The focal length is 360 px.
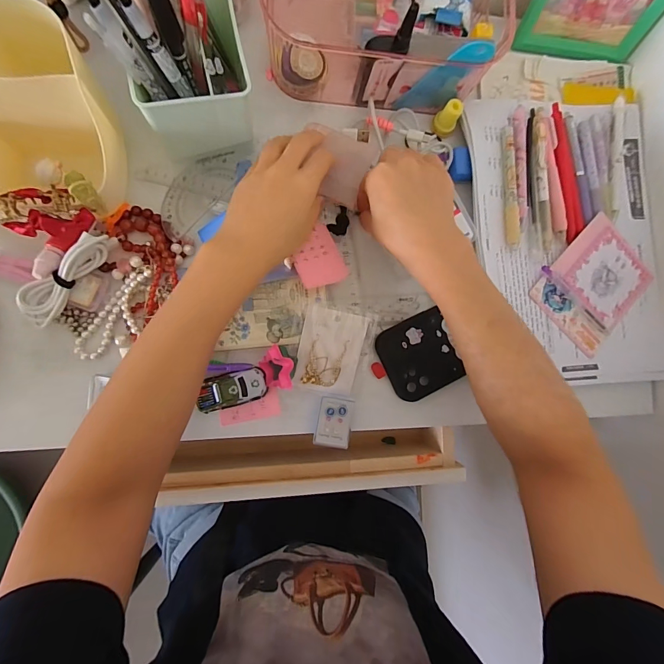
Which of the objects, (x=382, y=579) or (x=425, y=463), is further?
(x=425, y=463)

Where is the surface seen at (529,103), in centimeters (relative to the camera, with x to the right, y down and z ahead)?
(20.7, -24.0, 38.0)

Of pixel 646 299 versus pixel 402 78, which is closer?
pixel 402 78

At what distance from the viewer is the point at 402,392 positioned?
1.149 feet

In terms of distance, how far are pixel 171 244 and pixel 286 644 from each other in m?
0.320

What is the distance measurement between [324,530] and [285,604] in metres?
0.175

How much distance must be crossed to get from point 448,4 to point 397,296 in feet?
0.881

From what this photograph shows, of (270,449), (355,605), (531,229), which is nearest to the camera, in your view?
(355,605)

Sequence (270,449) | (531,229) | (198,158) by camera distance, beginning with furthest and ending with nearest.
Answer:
1. (270,449)
2. (531,229)
3. (198,158)

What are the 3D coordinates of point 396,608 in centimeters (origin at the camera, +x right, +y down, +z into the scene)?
(4.6, 19.8, 25.5)

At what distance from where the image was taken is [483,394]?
0.278 meters

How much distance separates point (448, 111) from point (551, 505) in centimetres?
35.7

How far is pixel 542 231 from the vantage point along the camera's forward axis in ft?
1.201

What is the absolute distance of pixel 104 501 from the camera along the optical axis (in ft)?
0.726

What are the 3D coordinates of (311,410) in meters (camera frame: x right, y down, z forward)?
(-0.020, 0.075, 0.341)

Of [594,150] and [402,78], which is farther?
[594,150]

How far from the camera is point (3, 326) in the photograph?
309 millimetres

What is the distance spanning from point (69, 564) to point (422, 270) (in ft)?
0.948

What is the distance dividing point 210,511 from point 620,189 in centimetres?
60.7

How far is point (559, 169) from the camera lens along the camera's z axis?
0.374 metres

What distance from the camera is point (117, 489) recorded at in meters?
0.227

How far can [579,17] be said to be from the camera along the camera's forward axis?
15.07 inches

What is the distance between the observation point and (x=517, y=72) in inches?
15.46
